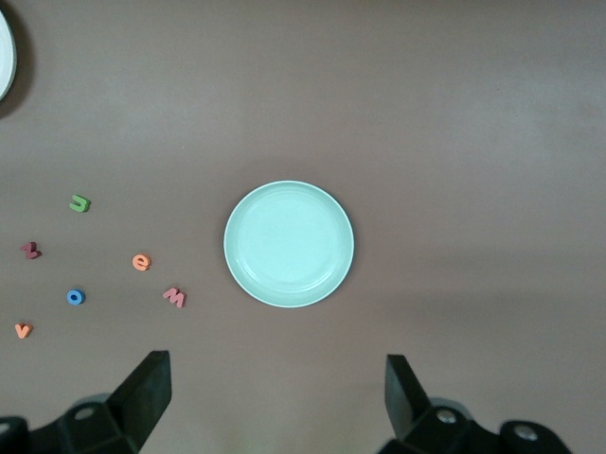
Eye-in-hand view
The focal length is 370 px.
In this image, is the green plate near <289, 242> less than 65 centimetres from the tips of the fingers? yes
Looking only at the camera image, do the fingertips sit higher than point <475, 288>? no
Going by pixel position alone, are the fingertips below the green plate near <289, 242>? yes
